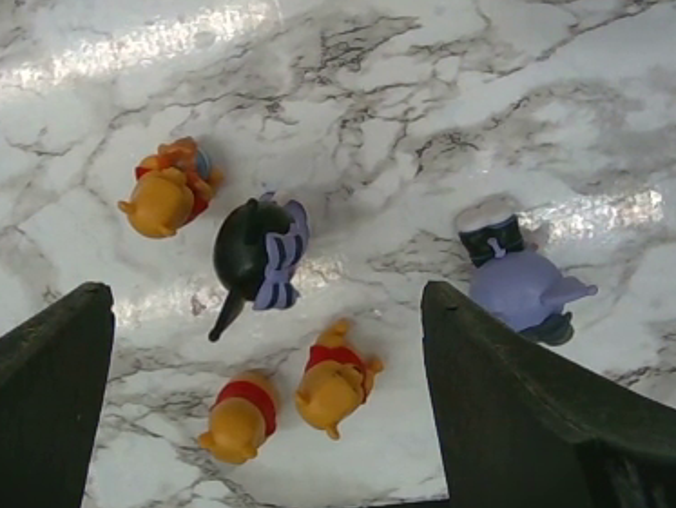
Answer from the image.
Hey, which is nearer the camera, the spot at (265, 485) or the spot at (653, 133)? -> the spot at (653, 133)
Estimate depth: the spot at (444, 247). Round it. -> approx. 30 centimeters
Range to the spot at (28, 140)? Round it. -> approx. 31 centimeters
At what distance from the camera does the spot at (405, 42) appear? Round it. -> approx. 28 centimeters
